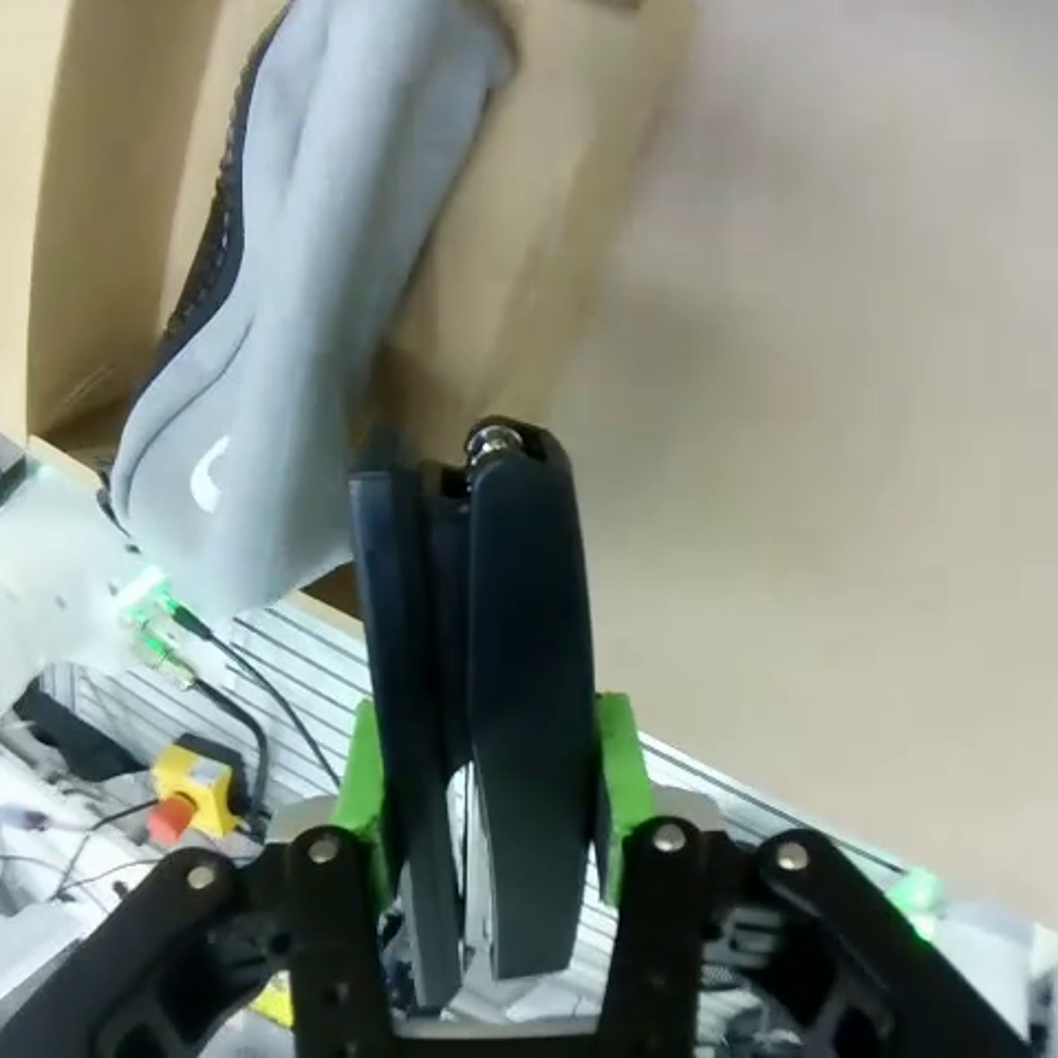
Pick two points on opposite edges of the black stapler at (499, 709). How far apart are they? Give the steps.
Physical size ≈ 3.4 cm
Edge pixels: (380, 721), (593, 700)
Size in pixels = √((593 − 380)² + (721 − 700)²) = 214 px
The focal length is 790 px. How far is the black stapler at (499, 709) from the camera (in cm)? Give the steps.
Distance from the camera = focal length × physical size / size in pixels = 790 × 3.4 / 214 = 12.6 cm
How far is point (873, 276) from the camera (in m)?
0.236
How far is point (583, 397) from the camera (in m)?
0.298
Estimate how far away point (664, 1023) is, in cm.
7.4
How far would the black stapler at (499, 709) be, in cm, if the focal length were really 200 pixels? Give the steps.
Distance from the camera = focal length × physical size / size in pixels = 200 × 3.4 / 214 = 3.2 cm
